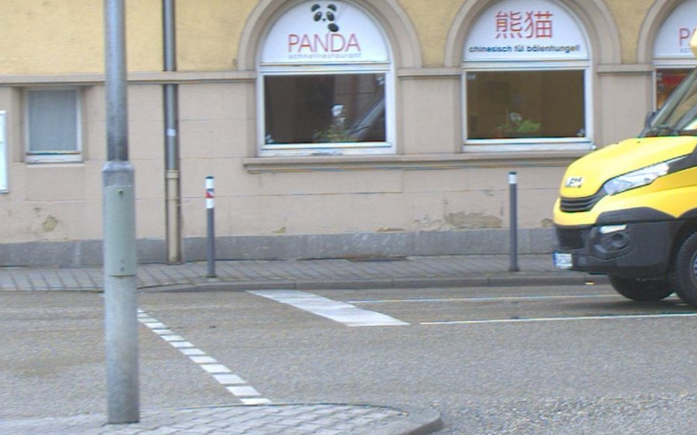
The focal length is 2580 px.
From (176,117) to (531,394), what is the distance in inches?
564

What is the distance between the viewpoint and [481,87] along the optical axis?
29121 mm

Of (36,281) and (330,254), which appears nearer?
(36,281)

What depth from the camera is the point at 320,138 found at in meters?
35.7

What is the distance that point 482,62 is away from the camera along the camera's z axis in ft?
95.6

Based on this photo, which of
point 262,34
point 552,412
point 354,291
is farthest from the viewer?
point 262,34

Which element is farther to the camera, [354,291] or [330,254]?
[330,254]

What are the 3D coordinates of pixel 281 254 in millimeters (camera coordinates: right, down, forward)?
(-747, 413, 28639)

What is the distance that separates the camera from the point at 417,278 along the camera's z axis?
86.5 feet

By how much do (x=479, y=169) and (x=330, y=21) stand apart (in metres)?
2.35

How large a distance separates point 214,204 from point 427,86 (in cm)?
273

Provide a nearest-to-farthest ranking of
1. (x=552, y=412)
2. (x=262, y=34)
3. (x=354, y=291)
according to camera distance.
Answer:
(x=552, y=412) → (x=354, y=291) → (x=262, y=34)

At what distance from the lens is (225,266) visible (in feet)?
90.6

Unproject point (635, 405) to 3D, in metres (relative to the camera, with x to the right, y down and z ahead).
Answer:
(1.54, 1.00, 13.92)

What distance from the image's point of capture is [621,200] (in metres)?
21.0

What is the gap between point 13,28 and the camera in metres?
28.0

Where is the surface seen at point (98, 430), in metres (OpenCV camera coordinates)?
(-1.22, 1.03, 12.57)

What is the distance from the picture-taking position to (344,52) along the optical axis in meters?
29.0

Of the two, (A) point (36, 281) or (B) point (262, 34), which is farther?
(B) point (262, 34)

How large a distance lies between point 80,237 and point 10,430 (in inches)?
619

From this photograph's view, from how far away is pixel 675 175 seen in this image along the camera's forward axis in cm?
2104

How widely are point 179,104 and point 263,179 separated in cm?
125

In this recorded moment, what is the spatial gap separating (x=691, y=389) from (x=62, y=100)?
1465 centimetres
